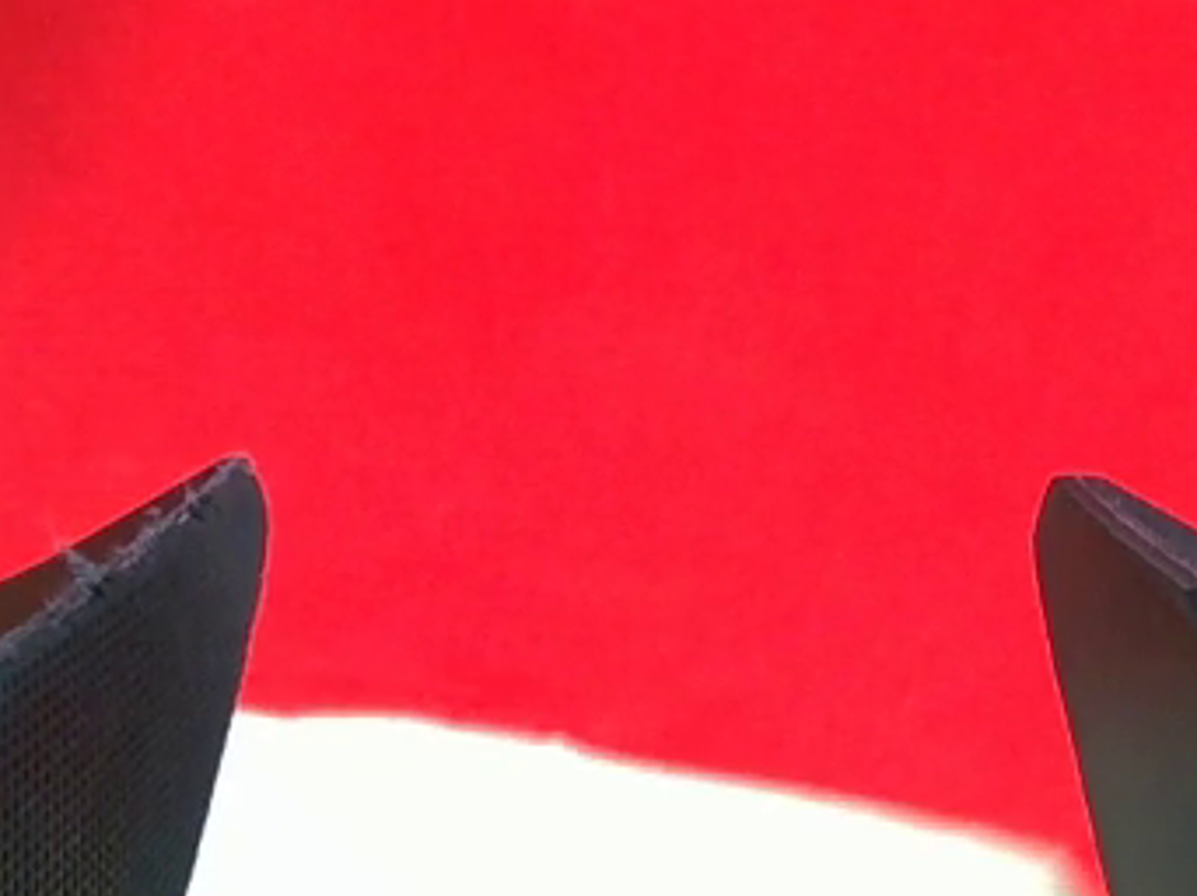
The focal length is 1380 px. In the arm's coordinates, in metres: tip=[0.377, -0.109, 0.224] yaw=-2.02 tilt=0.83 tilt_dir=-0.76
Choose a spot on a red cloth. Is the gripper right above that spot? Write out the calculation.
Red cloth: at (694, 43)
Spot straight below the gripper: (408, 327)
Error right in the image ≈ 0.073 m
Error up in the image ≈ 0.071 m
Image right, in the arm's axes = (cos(yaw), sin(yaw)) = (cos(-2.02), sin(-2.02)) = (-0.434, -0.901)
Image up, in the arm's axes = (-sin(yaw), cos(yaw)) = (0.901, -0.434)
Move = error right × image right + error up × image up = 0.073 × (-0.434, -0.901) + 0.071 × (0.901, -0.434) = (0.032, -0.097) m
New position = tip + move = (0.377, -0.109) + (0.032, -0.097) = (0.409, -0.206) m
Length of the move = √(0.032² + (-0.097)²) = 0.102 m
Lined up (within 0.02 m)? 0.102 ≥ 0.02, so no
